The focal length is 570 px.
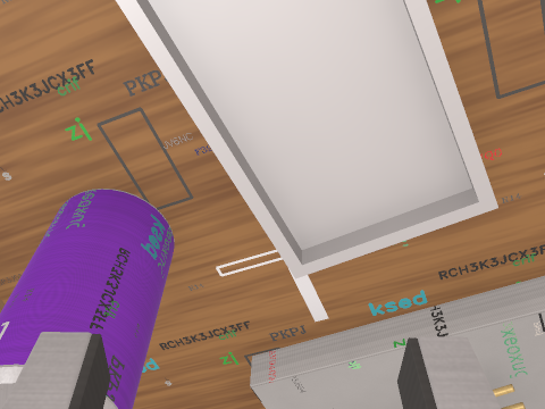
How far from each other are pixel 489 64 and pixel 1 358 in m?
0.233

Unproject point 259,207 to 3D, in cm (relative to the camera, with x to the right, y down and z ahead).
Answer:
(-0.7, 0.1, 28.4)

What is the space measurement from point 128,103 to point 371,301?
0.591 feet

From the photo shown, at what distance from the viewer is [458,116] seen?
252 millimetres

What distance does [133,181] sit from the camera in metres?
0.295

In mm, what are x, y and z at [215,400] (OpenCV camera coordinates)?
(-41, 138, 401)

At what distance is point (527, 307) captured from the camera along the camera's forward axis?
31.3 centimetres

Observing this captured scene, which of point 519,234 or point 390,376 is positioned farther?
point 390,376

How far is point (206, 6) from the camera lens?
0.239 m

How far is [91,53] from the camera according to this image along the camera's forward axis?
25.6cm

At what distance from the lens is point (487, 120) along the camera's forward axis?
0.270 metres

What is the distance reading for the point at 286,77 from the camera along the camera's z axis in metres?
0.257

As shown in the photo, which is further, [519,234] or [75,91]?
[519,234]

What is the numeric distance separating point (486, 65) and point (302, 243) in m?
0.128

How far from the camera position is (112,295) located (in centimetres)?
24.0

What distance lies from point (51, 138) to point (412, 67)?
0.580 ft

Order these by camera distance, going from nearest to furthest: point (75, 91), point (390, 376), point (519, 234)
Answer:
point (75, 91) < point (519, 234) < point (390, 376)
